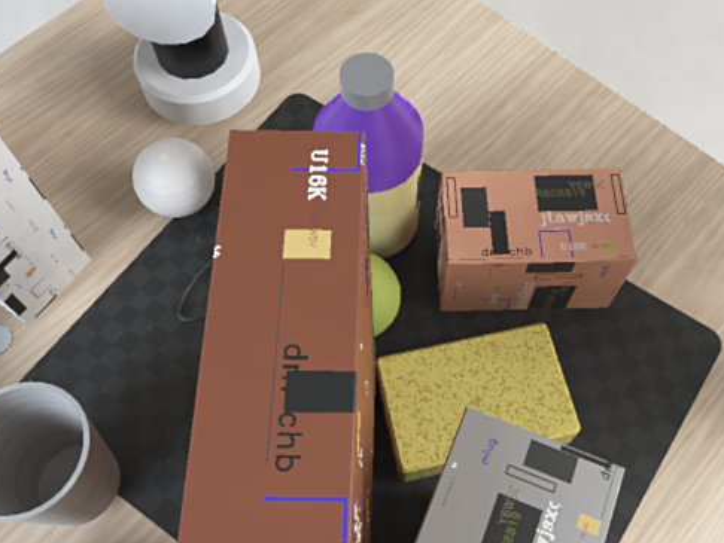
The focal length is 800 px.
Estimate how far from the lens the cup at (x=30, y=458) is.
A) 51 mm
B) 235 mm
C) 503 mm
D) 110 mm
C)

Give me the range from the camera to the bottle at (x=385, y=149).
A) 50 mm
B) 219 mm
C) 105 mm
D) 459 mm
D)

what is distance between the box at (x=511, y=525) and the cup at (x=30, y=458)
A) 324 mm
B) 610 mm
A)

For this image, determine the depth of the surface at (x=37, y=289).
A) 277 mm
B) 138 mm
C) 69 mm
D) 552 mm
D)

Report the depth value at the box at (x=511, y=525).
A) 165 mm
B) 46 mm
C) 88 mm
D) 311 mm
D)

Is it the case that the surface at (x=654, y=400) lies farther from the camera than the surface at (x=325, y=336)?
A) No
B) Yes
B)

